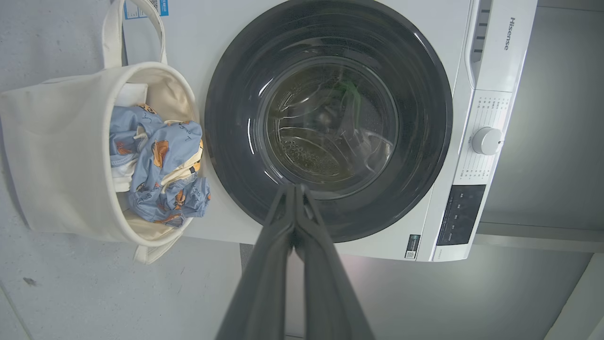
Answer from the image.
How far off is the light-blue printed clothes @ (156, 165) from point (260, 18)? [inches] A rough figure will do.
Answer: Approximately 12 in.
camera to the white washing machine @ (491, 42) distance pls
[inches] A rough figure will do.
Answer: 17 in.
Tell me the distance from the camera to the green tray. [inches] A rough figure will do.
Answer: I can't find the green tray in this picture.
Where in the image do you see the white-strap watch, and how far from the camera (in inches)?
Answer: No white-strap watch in view, so I can't say.
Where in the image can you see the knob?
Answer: (486, 140)
